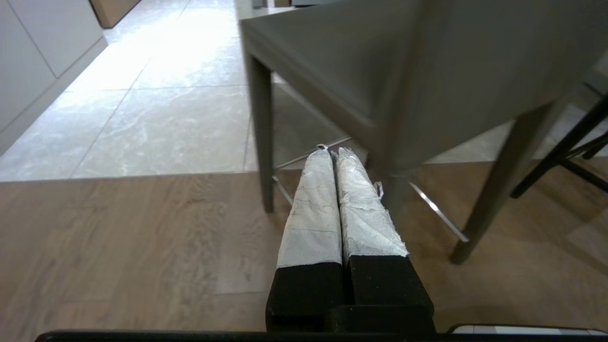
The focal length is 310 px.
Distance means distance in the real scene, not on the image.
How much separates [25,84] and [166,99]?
0.538 metres

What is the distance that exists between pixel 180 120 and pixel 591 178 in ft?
4.501

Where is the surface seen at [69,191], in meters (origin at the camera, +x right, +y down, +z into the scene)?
(-0.779, 0.057, 1.018)

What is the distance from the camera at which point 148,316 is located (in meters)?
0.742

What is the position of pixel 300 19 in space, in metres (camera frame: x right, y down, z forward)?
(-0.005, -0.276, 0.548)

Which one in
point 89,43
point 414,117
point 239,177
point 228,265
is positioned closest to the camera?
point 414,117

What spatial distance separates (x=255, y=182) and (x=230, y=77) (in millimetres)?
737

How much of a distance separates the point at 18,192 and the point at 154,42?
119.4 cm

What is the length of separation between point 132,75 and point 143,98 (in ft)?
0.832

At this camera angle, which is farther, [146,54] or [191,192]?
[146,54]

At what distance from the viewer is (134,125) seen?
1257 millimetres

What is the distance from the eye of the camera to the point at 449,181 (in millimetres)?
1046

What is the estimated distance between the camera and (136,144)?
46.24 inches

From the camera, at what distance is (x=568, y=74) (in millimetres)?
403

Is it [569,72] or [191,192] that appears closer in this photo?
[569,72]

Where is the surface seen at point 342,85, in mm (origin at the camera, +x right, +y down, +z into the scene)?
(48, -112, 391)

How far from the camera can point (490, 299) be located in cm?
76.8

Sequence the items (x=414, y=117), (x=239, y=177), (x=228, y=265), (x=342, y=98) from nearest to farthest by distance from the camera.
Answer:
(x=414, y=117)
(x=342, y=98)
(x=228, y=265)
(x=239, y=177)

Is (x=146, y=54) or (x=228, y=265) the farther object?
(x=146, y=54)

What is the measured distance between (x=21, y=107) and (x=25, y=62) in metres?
0.192

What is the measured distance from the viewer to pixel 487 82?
301mm

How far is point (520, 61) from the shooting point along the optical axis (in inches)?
12.17

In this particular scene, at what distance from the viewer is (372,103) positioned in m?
0.363
